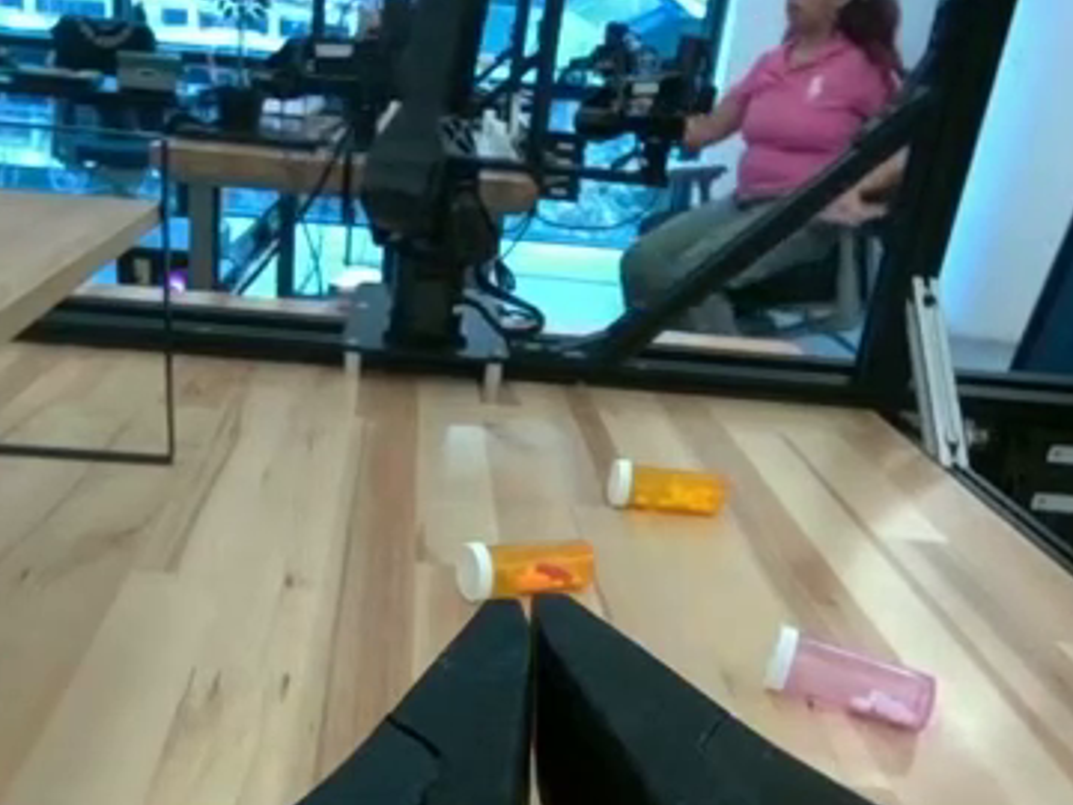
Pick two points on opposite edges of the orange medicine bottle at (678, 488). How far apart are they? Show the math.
Physical span ~ 6.8 cm
Endpoints: (608, 483), (724, 492)
Span in the image = sqrt((724 - 608)**2 + (492 - 483)**2) = 116 px
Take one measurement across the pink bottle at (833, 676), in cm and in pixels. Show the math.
Physical span ~ 6.5 cm
Endpoints: (774, 655), (931, 711)
Span in the image = sqrt((931 - 774)**2 + (711 - 655)**2) = 167 px
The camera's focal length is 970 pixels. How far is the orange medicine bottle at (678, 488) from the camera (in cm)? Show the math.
Depth = focal length * physical span / span in the image = 970 * 6.8 / 116 = 56.9 cm
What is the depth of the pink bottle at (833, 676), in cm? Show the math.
Depth = focal length * physical span / span in the image = 970 * 6.5 / 167 = 37.8 cm
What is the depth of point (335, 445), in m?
0.615
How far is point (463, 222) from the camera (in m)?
0.715
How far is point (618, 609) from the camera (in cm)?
46.3
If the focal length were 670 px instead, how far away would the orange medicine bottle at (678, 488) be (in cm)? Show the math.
Depth = focal length * physical span / span in the image = 670 * 6.8 / 116 = 39.3 cm
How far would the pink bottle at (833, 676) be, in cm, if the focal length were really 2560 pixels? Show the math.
Depth = focal length * physical span / span in the image = 2560 * 6.5 / 167 = 99.6 cm
